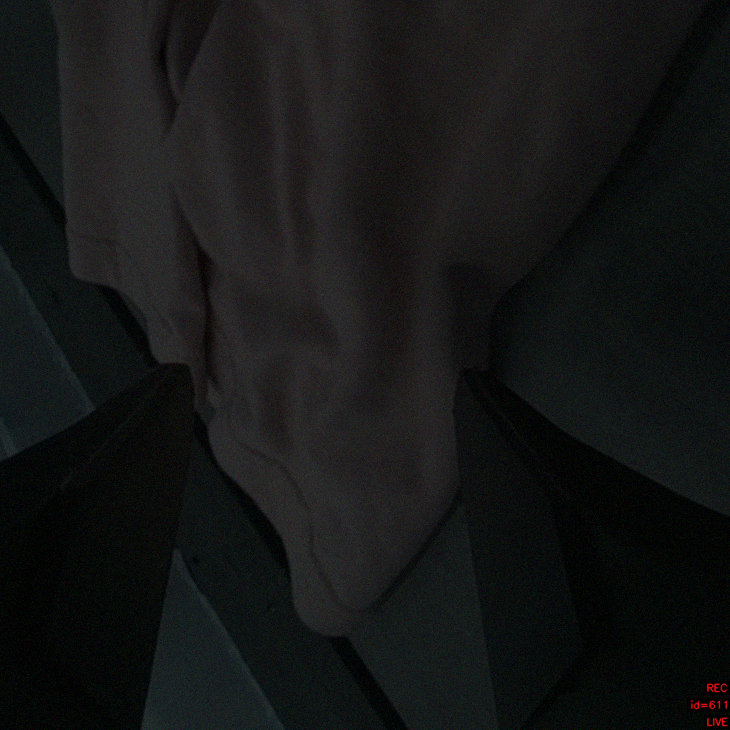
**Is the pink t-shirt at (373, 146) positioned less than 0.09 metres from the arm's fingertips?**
yes

